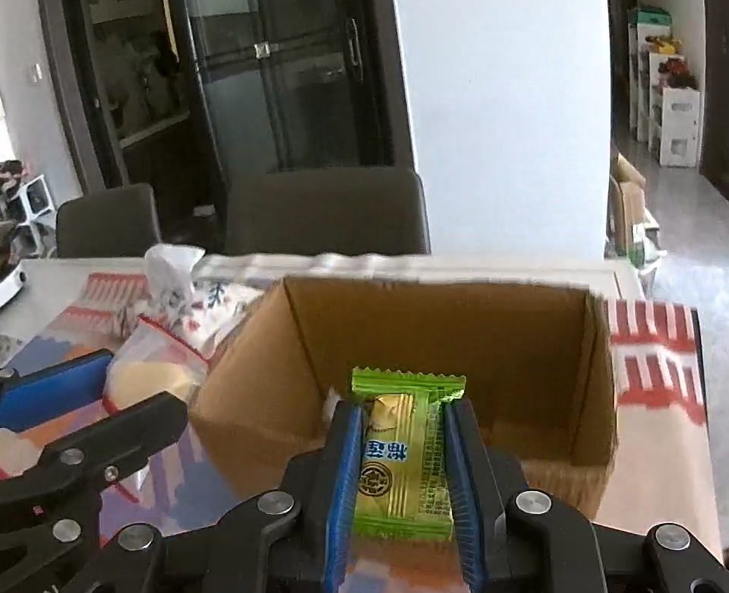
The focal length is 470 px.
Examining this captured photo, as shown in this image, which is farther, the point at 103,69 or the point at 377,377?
the point at 103,69

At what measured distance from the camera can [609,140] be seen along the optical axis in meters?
1.159

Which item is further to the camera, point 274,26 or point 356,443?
point 274,26

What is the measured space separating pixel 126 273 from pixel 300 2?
1.055m

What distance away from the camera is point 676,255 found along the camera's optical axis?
1.831 metres

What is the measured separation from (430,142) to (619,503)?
1.203 meters

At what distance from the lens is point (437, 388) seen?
4.64 inches

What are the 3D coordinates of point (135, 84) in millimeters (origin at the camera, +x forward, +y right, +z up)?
(2565, -1517, 1353)

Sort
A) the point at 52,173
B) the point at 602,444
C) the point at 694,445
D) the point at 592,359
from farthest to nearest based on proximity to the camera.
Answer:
the point at 52,173, the point at 694,445, the point at 592,359, the point at 602,444

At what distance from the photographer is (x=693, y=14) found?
224.3cm

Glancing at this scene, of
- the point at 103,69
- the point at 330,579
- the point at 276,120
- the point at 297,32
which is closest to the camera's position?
the point at 330,579

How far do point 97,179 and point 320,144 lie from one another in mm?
1152

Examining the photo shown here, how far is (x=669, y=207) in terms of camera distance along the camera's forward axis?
224.3 cm

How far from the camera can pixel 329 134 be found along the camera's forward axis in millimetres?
1527

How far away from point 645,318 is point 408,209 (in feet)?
1.263

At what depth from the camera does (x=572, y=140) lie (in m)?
1.190

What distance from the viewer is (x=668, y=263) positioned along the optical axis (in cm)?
178.4

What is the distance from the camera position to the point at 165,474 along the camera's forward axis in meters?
0.397

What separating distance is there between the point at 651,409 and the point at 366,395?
1.176 ft

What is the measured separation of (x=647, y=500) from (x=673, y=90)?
3.327 metres

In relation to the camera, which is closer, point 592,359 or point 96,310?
point 592,359

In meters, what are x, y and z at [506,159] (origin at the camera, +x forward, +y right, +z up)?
(1.286, 0.413, 0.402)

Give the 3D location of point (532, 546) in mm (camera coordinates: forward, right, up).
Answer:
(66, 27, -41)
